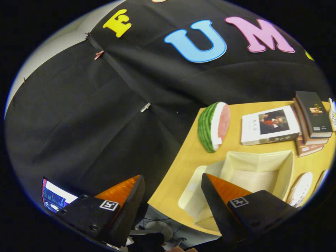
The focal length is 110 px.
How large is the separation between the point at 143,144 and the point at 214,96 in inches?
29.31

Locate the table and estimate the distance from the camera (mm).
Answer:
(187, 157), 631 mm

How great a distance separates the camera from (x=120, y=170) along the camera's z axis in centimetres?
81.8

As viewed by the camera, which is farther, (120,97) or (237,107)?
(120,97)

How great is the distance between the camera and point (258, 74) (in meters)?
0.471

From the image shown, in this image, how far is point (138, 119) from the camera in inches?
39.39

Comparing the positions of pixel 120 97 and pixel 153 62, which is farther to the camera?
pixel 120 97

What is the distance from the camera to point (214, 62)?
1.886ft

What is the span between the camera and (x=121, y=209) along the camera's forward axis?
0.200ft

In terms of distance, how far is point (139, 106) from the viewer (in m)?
1.021

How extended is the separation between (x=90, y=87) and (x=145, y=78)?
0.475m

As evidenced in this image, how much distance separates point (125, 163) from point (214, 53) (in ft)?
3.656

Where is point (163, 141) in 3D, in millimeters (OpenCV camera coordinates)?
(-45, 179, 1139)

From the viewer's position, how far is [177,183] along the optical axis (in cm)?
52.3

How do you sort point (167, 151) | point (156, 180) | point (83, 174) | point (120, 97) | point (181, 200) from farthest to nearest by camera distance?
point (167, 151) > point (156, 180) > point (120, 97) > point (83, 174) > point (181, 200)

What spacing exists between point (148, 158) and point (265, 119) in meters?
0.953

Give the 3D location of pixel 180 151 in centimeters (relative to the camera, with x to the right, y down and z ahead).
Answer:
(7.8, 18.3, 70.5)

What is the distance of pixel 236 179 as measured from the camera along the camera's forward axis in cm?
34.3
